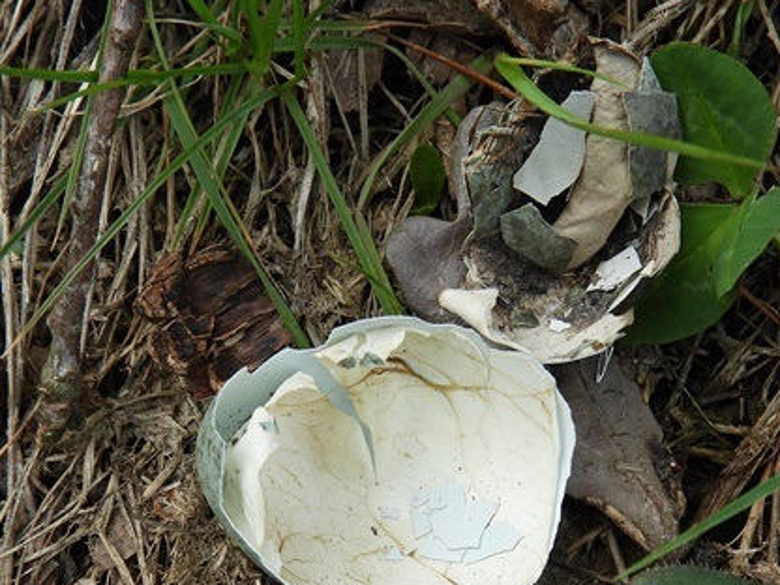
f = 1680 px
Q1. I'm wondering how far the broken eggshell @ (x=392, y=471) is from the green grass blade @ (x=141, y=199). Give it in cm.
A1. 3.8 cm.

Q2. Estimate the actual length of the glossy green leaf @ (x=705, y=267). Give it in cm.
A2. 2.1 cm.

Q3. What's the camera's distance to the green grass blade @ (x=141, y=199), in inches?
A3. 6.8 in.

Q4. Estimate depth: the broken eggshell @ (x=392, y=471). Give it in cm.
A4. 17.7 cm.

